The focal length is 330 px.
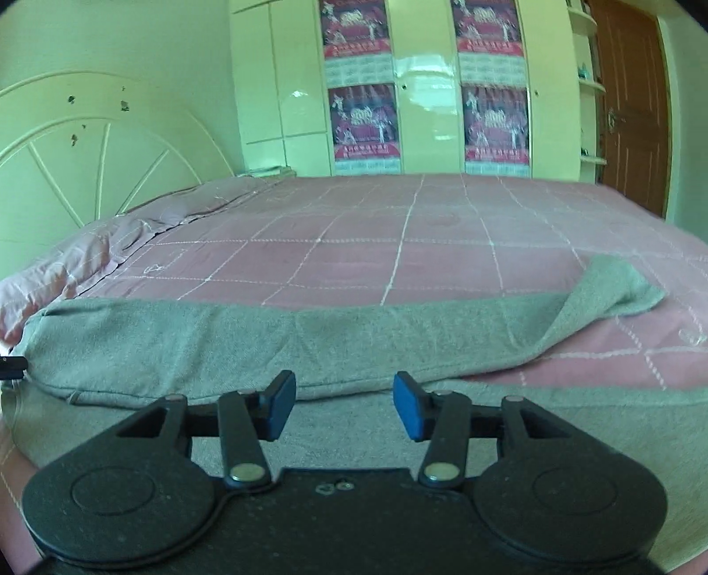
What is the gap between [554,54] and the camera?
1.166m

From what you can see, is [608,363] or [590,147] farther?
[590,147]

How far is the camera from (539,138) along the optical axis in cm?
146.2

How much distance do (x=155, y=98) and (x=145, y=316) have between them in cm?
129.8

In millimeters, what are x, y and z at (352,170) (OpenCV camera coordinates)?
(12, -758, 1808)

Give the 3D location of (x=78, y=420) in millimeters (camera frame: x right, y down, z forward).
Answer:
(-259, 113, 219)

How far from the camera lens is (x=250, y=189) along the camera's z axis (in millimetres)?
1228

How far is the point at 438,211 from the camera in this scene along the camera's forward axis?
0.696m

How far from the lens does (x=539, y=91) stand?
4.330 feet

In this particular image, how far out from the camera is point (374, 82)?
59.59 inches

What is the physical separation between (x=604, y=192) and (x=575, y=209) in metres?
0.450

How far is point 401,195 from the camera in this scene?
0.883 metres

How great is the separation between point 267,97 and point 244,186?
0.862 meters

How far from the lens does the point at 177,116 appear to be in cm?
121.0

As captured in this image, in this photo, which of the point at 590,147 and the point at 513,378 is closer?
the point at 513,378

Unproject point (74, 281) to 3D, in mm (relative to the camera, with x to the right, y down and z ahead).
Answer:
(-623, -46, 550)

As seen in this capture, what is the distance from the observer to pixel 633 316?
287 mm

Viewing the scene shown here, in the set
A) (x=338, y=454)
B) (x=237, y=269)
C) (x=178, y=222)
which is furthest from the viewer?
(x=178, y=222)

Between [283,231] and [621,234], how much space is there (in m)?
0.717

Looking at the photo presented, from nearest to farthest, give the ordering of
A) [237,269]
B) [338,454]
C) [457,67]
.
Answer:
[338,454], [237,269], [457,67]

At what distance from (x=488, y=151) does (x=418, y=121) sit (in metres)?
0.422

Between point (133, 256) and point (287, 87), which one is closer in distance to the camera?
point (133, 256)

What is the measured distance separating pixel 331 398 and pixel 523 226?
0.537 m
